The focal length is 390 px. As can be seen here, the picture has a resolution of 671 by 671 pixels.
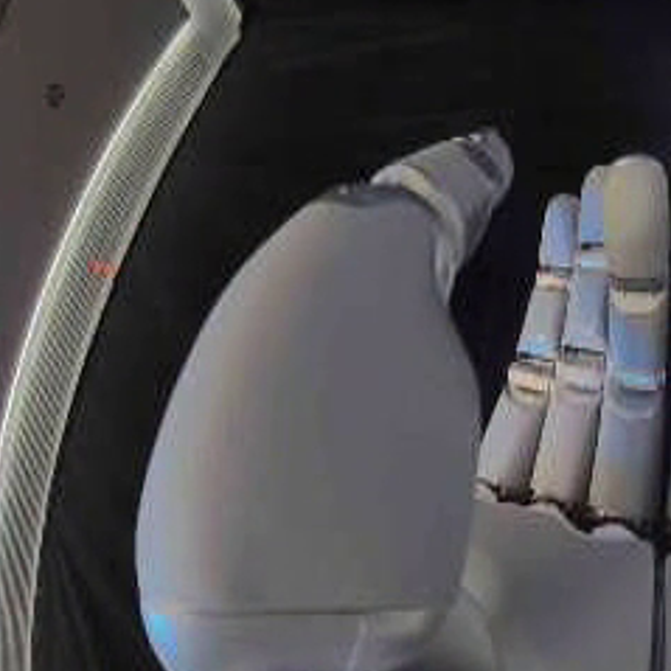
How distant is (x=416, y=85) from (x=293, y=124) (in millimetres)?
408

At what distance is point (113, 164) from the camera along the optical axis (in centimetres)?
129.5

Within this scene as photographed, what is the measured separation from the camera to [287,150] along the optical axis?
1.11 meters

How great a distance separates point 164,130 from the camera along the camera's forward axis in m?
1.38

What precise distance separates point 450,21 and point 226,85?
36.21 inches

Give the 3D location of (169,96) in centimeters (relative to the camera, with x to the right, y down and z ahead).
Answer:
(-70.1, -71.6, 137.2)

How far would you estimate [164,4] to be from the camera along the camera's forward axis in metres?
1.30

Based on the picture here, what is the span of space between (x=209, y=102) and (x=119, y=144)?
1.247 ft

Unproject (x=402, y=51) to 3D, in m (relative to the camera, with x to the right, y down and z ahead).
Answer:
(0.167, -0.669, 0.990)

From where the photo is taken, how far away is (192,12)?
137.2cm

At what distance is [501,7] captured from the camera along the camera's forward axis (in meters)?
0.84

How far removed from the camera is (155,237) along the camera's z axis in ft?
4.35

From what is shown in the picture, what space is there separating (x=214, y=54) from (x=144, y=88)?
1.077ft

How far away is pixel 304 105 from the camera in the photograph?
3.725 ft

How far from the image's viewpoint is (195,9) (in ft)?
4.52

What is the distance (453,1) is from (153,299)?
1.23m

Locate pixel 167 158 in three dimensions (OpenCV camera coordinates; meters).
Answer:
(-0.687, -0.521, 1.404)
